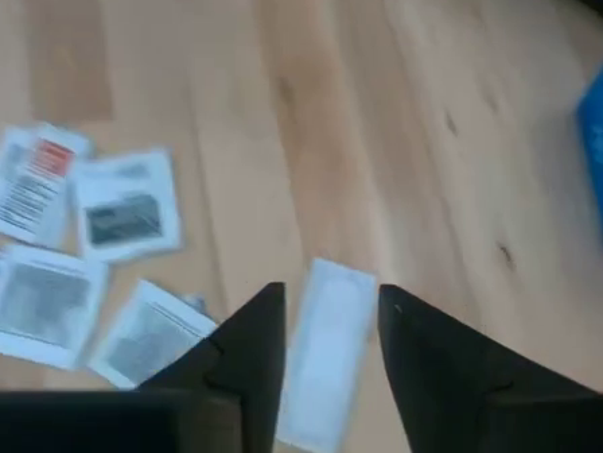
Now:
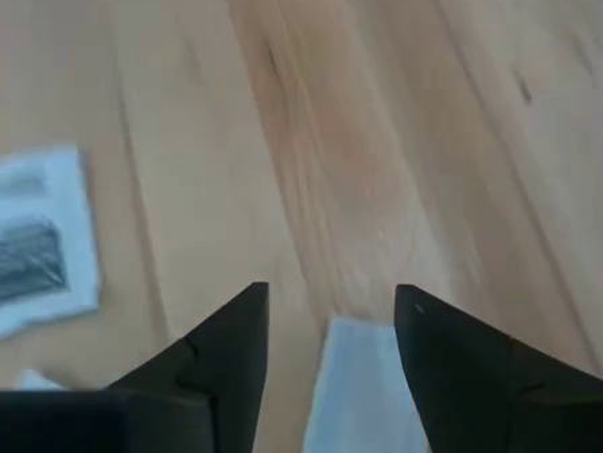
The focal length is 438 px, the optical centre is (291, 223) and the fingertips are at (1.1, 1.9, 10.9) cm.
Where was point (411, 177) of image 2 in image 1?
[372, 179]
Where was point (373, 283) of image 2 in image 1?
[341, 239]
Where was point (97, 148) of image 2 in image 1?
[179, 152]
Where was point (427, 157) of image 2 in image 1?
[384, 167]
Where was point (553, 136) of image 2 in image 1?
[465, 156]
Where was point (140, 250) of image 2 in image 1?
[205, 215]
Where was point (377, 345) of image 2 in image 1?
[341, 278]
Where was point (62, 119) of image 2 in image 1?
[157, 131]
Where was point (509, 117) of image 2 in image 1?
[439, 142]
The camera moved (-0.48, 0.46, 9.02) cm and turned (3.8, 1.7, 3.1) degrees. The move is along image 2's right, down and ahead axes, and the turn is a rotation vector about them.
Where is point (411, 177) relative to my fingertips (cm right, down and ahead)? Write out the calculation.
Same point in image 1: (372, 179)
Lens distortion: small
With the camera's turn undone = (372, 179) rotated by (-3.8, -1.7, -3.1) degrees = (357, 204)
Parallax in x = 357 − 411 = -54 px
Pixels from centre = 357 − 291 = 66 px
Depth = (focal length × move right − pixels from centre × move ahead) / parallax = (438 × (-0.48) − 66 × 9.02) / (-54) = (-210.24 − 595.32) / (-54) = -805.56 / (-54) = 14.9 cm
Right of the camera = (x − centre x) × depth / focal length = (411 − 291) × 14.9 / 438 = 4.1 cm
Down from the camera = (y − centre y) × depth / focal length = (177 − 223) × 14.9 / 438 = -1.6 cm
Offset = (right, down, depth) − fingertips = (4.1, -1.6, 14.9) − (1.1, 1.9, 10.9) = (3.0, -3.5, 4.0) cm
Is that point where the fingertips would close? no
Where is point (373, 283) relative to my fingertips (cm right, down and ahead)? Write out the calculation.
Same point in image 1: (341, 239)
Lens distortion: small
With the camera's turn undone = (341, 239) rotated by (-3.8, -1.7, -3.1) degrees = (330, 266)
Parallax in x = 330 − 373 = -43 px
Pixels from centre = 330 − 291 = 39 px
Depth = (focal length × move right − pixels from centre × move ahead) / parallax = (438 × (-0.48) − 39 × 9.02) / (-43) = (-210.24 − 351.78) / (-43) = -562.02 / (-43) = 13.1 cm
Right of the camera = (x − centre x) × depth / focal length = (373 − 291) × 13.1 / 438 = 2.5 cm
Down from the camera = (y − centre y) × depth / focal length = (283 − 223) × 13.1 / 438 = 1.8 cm
Offset = (right, down, depth) − fingertips = (2.5, 1.8, 13.1) − (1.1, 1.9, 10.9) = (1.4, -0.1, 2.2) cm
Is that point where the fingertips would close? no
